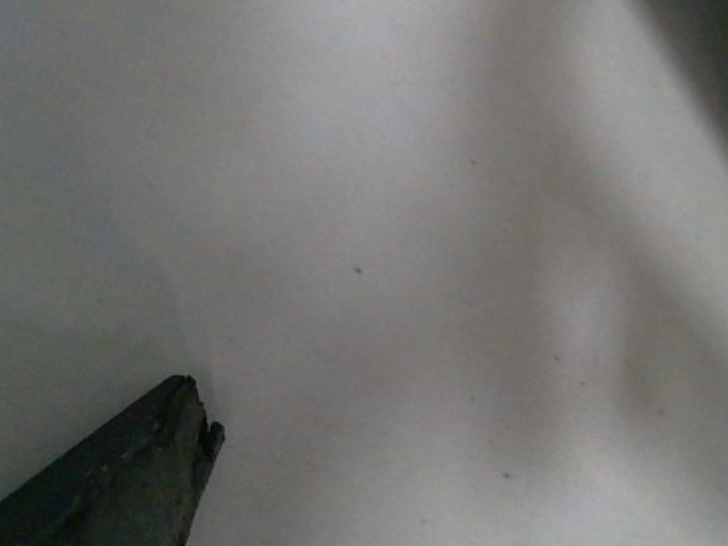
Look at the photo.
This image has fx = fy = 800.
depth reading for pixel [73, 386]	9.3cm
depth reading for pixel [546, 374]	15.8cm
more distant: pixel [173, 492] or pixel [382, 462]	pixel [382, 462]
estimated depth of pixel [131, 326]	9.8cm
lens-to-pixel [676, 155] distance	20.5cm
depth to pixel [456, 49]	14.1cm
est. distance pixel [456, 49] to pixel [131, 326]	7.7cm
